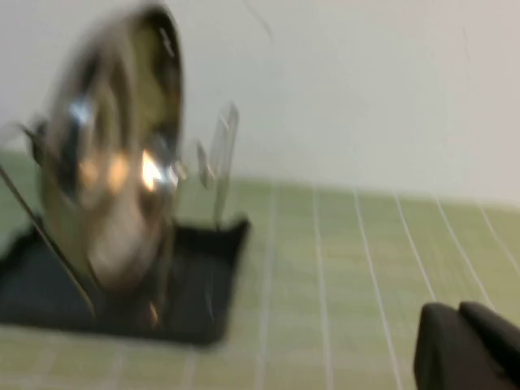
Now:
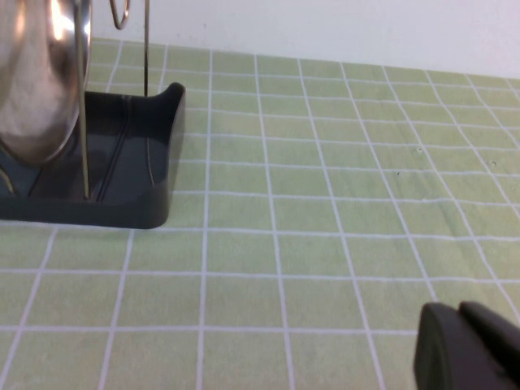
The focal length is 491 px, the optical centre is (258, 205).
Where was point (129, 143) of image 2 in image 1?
[196, 268]
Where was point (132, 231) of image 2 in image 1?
[193, 355]
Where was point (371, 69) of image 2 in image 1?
[426, 202]
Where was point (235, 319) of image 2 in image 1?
out of view
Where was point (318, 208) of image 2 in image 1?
[372, 341]
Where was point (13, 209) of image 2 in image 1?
[91, 328]
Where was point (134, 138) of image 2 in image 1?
[201, 263]
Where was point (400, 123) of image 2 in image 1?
[456, 257]
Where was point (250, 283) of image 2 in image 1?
out of view
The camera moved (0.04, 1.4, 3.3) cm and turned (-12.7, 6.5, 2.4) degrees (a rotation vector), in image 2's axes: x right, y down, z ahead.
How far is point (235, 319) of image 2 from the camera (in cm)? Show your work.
Match in image 1: out of view, so can't triangulate
Depth by eye ≈ 31.2 cm
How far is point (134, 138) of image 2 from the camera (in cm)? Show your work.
Match in image 1: (201, 263)
Lens distortion: small
With the camera's turn undone = (201, 263) rotated by (12.7, -6.5, -2.4) degrees = (144, 157)
Parallax in y = 157 - 138 = 19 px
Pixels from centre = 157 - 205 = -48 px
Depth = (focal length × move down - pixels from centre × move ahead) / parallax = (491 × 1.4 - (-48) × 3.3) / 19 = (687.4 - (-158.4)) / 19 = 845.8 / 19 = 44.5 cm
